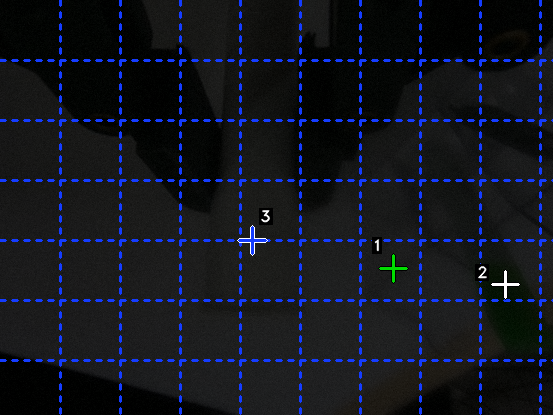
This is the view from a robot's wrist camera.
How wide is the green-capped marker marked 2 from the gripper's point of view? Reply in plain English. It's about 2.1 cm across.
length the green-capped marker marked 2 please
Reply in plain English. That's around 10.9 cm.
